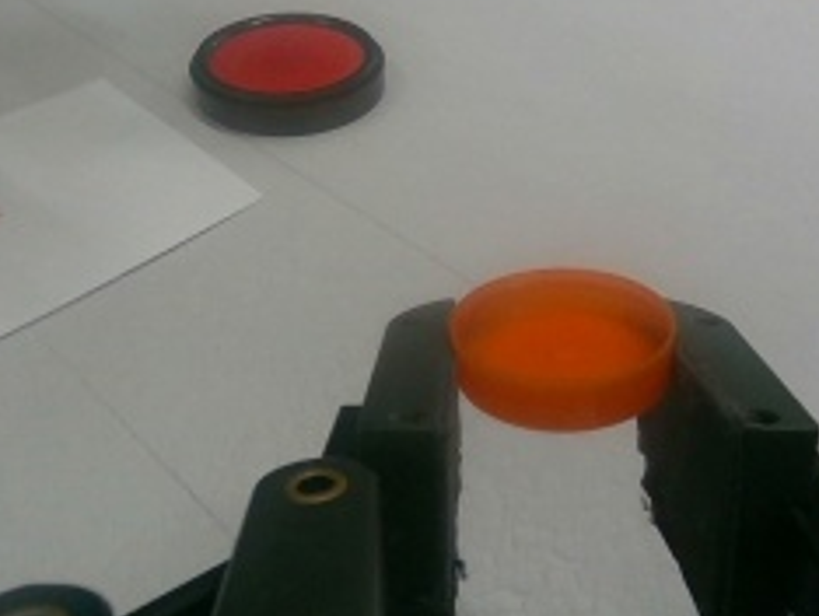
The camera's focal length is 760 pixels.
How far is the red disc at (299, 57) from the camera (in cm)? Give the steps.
Real span ≈ 5.5 cm
Edges: (211, 57), (365, 57)
Apparent span = 365 − 211 = 154 px
Distance = focal length × real span / apparent span = 760 × 5.5 / 154 = 27.1 cm
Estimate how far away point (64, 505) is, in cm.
16.0
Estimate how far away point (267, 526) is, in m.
0.063
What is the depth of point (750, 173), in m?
0.257
